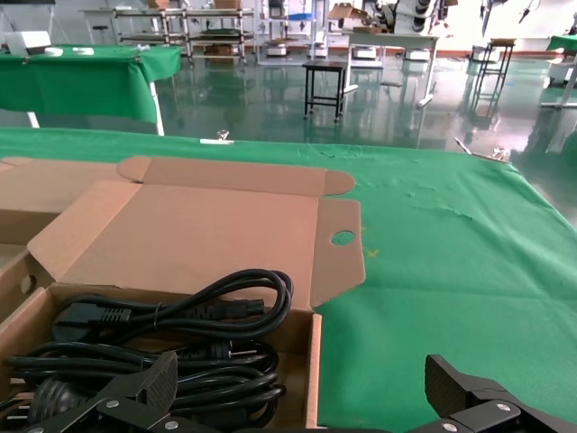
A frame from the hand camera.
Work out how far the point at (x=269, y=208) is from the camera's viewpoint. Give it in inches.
15.9 in
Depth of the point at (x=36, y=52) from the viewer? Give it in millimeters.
1943 mm
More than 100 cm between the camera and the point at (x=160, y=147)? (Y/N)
N
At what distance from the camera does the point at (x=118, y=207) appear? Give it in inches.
15.9 in
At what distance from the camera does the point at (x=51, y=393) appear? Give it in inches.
8.8 in
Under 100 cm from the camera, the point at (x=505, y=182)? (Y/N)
Y
